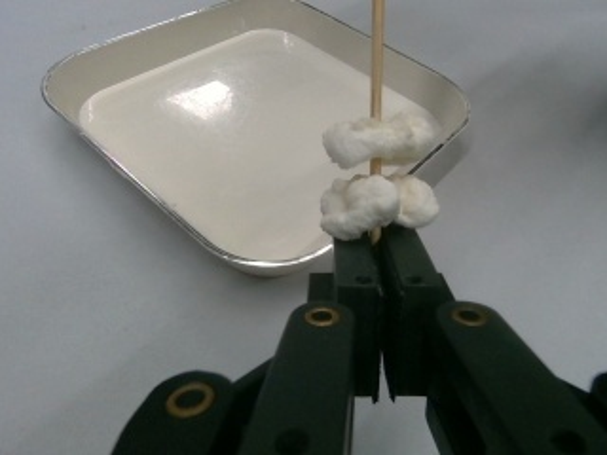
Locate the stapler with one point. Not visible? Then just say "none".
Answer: none
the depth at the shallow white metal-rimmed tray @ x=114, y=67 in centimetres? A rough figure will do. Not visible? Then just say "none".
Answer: 20
